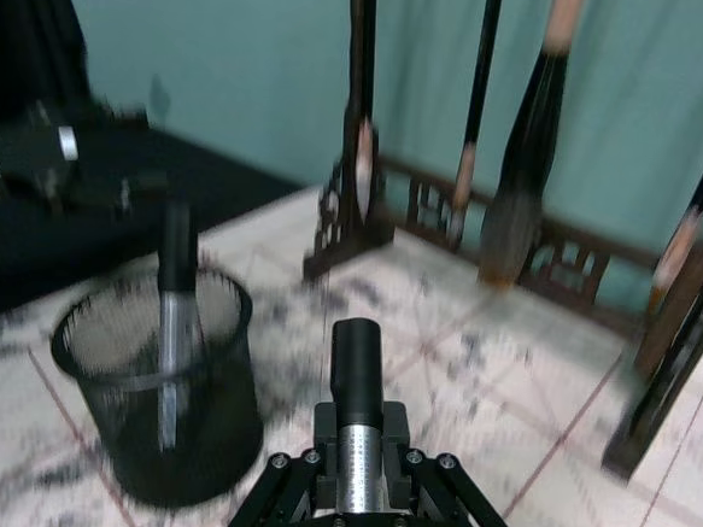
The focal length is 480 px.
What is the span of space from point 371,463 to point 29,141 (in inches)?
11.37

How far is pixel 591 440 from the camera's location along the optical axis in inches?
11.10

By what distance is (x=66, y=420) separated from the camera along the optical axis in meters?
0.287

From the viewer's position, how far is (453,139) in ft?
1.391

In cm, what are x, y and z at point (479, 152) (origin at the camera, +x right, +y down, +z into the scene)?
(11.0, -9.6, 41.3)

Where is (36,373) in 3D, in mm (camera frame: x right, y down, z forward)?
(-219, 76, 320)

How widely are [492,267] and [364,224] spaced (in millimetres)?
133

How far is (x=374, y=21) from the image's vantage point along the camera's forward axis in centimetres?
30.6

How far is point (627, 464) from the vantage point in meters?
0.250

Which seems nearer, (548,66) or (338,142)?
(548,66)

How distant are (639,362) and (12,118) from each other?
98.7 centimetres

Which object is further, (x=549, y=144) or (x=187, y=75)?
(x=187, y=75)

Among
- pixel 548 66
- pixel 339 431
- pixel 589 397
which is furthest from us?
pixel 589 397

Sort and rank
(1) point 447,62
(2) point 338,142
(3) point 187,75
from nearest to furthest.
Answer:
1. (1) point 447,62
2. (2) point 338,142
3. (3) point 187,75

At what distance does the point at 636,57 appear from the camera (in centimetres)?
31.6

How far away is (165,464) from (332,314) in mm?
187

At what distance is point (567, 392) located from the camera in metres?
0.314

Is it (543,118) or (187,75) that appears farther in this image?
(187,75)

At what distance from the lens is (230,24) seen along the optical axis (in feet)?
1.825

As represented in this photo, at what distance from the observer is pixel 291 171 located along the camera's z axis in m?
0.582

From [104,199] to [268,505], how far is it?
22.6 cm

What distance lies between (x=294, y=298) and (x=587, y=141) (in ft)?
0.838

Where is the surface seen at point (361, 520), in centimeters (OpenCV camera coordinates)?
(0.2, 6.0, 10.9)
